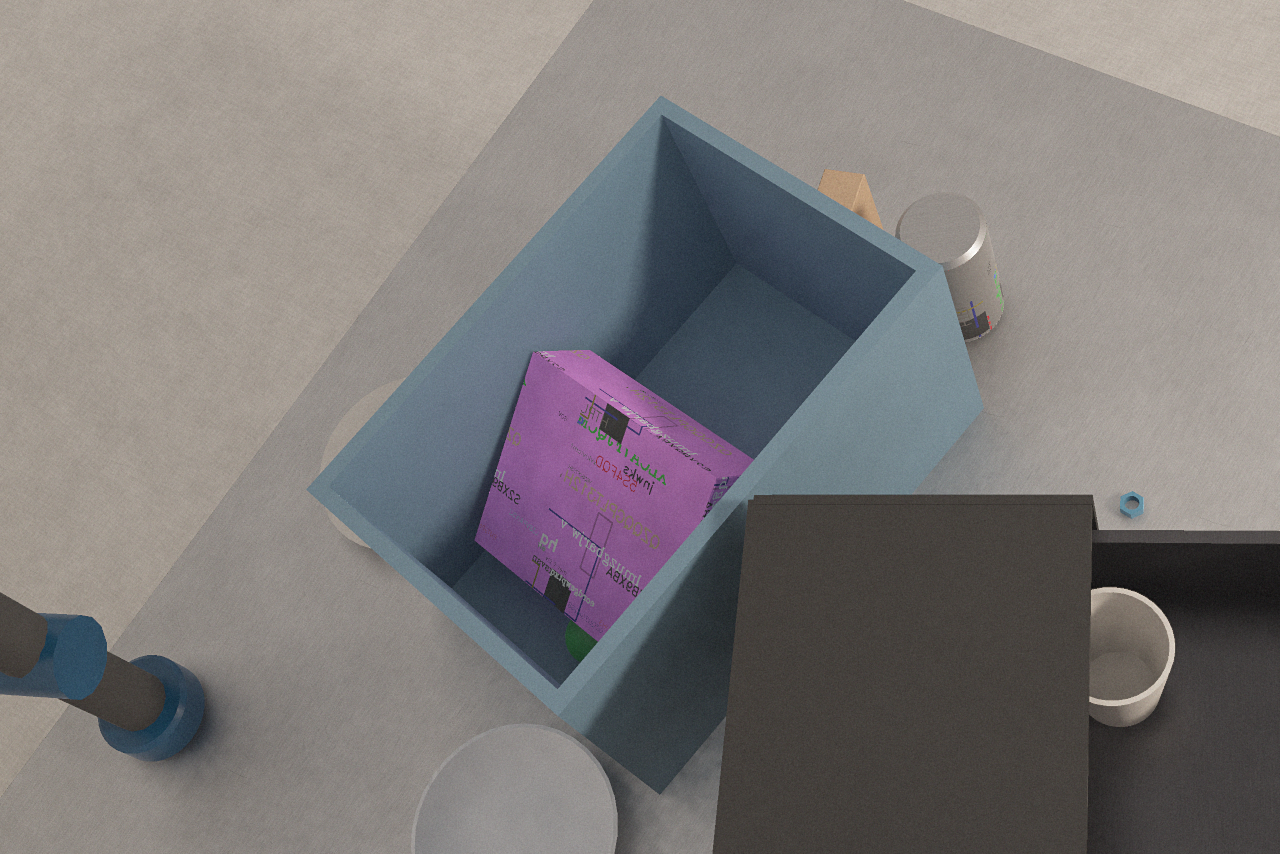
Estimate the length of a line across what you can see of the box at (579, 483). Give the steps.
Actual size ≈ 17.7 cm
Endpoints: (510, 568), (654, 393)
Size in the image = √((654 - 510)² + (568 - 393)²) = 227 px
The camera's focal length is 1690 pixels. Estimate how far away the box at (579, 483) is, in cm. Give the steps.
Distance = focal length × actual size / size in the image = 1690 × 17.7 / 227 = 131.8 cm
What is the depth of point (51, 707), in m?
2.261
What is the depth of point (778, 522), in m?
1.043
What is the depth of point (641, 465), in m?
1.190
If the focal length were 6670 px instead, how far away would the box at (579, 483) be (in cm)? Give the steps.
Distance = focal length × actual size / size in the image = 6670 × 17.7 / 227 = 520.1 cm
